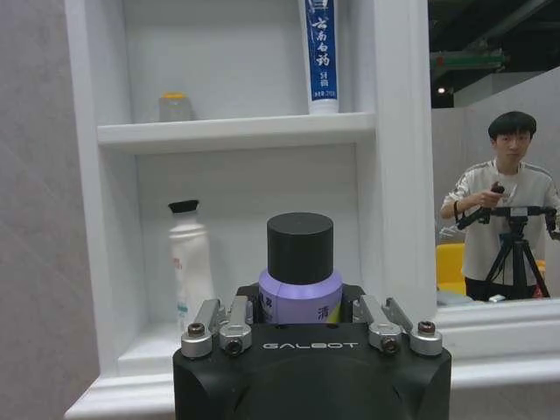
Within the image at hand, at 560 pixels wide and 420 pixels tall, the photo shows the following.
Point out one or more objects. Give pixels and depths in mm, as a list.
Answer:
- purple bottle (299, 298): 169 mm
- white bottle (191, 263): 347 mm

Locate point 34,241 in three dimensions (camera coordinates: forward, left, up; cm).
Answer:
(42.0, 30.5, -3.4)

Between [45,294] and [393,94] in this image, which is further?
[45,294]

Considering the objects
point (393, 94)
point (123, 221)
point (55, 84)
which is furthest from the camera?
point (55, 84)

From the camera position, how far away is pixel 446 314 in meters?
0.321

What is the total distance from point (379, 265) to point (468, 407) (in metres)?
0.269

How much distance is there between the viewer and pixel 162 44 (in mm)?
406

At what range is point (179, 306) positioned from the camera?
348 mm

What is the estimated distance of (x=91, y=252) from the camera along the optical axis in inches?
12.71

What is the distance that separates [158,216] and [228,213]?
0.085 meters

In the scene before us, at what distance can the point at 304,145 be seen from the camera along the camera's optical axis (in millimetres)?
420

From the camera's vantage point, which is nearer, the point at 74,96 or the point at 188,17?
the point at 74,96

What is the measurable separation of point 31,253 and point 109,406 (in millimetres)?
232

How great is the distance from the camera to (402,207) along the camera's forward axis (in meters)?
0.312

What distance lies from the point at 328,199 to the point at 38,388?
43.4 centimetres

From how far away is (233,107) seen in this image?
41.4 centimetres

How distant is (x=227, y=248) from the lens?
42.4 cm

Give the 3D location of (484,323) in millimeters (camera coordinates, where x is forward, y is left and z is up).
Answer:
(320, -191, -103)
